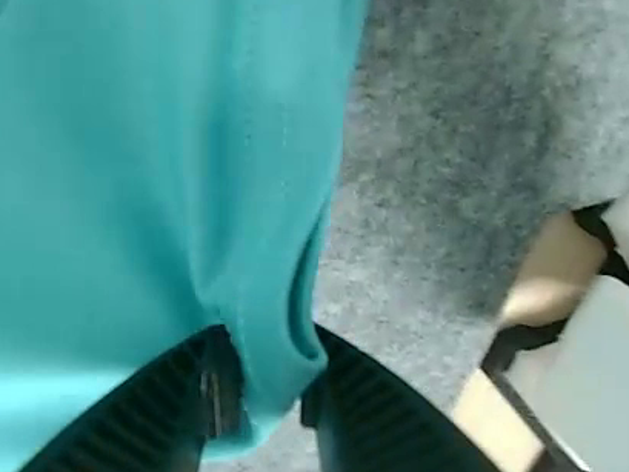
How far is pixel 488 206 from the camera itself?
0.607ft

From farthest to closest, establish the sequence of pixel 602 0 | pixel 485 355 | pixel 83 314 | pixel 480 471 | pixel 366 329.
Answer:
1. pixel 485 355
2. pixel 366 329
3. pixel 602 0
4. pixel 83 314
5. pixel 480 471

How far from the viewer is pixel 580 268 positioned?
21.1cm

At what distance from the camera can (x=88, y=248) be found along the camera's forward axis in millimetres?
140

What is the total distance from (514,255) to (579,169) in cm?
2.8

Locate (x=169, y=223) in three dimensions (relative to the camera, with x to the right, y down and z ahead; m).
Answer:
(-0.030, -0.003, 0.143)

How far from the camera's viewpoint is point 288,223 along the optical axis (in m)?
0.145

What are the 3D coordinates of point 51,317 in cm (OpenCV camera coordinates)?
(-5.5, 1.7, 14.4)

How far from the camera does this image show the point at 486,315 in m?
0.203

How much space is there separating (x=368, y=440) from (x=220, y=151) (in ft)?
0.215

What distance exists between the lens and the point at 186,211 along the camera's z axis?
14.2 centimetres

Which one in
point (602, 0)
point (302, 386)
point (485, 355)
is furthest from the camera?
point (485, 355)

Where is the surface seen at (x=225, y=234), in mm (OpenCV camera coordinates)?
(-19, 0, 146)

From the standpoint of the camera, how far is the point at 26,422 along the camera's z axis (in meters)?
0.153

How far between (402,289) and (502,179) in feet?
0.128

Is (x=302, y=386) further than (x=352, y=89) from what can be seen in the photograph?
No

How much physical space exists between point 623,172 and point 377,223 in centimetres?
7.2

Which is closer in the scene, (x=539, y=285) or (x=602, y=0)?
(x=602, y=0)

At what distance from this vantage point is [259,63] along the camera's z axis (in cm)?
13.2

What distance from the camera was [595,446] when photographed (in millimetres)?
170

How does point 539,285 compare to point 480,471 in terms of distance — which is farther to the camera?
point 539,285

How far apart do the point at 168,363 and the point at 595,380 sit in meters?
0.110
